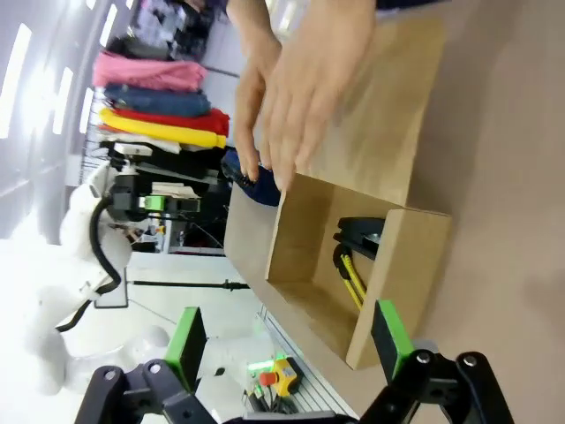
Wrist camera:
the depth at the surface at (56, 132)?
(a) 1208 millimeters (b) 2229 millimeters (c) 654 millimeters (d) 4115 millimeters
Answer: (d)
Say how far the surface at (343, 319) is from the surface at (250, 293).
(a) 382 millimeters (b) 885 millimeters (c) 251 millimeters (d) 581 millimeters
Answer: (b)
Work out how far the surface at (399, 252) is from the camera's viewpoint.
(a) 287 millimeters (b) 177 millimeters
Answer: (a)
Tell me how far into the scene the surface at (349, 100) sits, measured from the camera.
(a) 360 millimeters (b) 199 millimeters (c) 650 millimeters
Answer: (a)
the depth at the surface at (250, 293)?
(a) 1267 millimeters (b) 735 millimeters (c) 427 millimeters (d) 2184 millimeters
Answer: (a)
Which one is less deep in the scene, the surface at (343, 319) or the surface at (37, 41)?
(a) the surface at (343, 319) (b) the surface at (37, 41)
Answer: (a)
